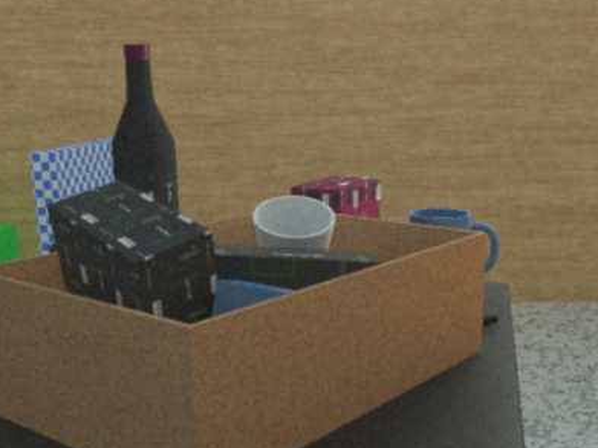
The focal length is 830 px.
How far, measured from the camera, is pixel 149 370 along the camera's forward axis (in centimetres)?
54.4

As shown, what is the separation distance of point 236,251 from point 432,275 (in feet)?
0.571

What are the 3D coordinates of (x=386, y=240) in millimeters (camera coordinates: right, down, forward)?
(92, 18, 867)

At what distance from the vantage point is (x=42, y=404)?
0.639 meters

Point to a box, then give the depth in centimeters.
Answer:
[135,253], 58.2 centimeters

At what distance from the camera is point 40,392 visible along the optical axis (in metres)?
0.637

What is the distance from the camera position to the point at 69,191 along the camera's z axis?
2.235 metres

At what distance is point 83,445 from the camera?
0.611 metres

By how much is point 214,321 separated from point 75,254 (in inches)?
6.69

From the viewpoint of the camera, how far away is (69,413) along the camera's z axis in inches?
24.24

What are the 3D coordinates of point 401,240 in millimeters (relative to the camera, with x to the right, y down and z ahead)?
(106, 17, 854)

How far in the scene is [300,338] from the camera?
0.594m

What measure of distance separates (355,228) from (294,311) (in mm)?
317

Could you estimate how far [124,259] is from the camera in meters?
0.580
